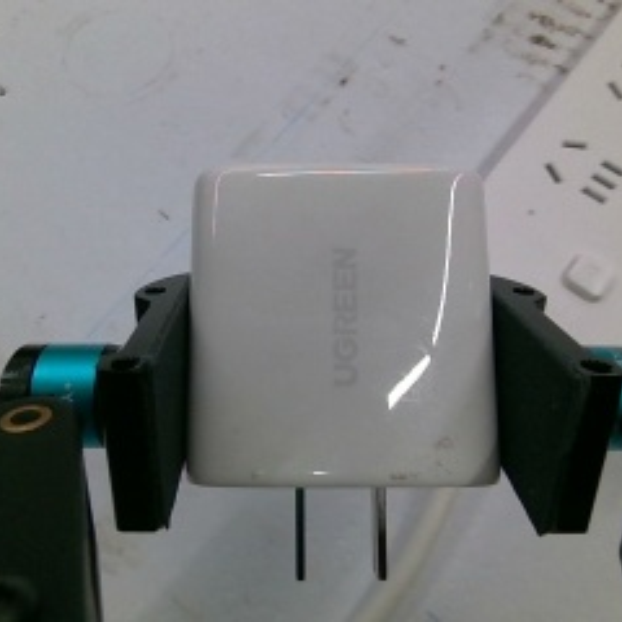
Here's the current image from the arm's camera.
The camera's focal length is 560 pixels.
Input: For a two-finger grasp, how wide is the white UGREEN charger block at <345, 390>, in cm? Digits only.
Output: 4.8
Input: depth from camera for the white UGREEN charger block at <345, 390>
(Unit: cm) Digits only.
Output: 8.8
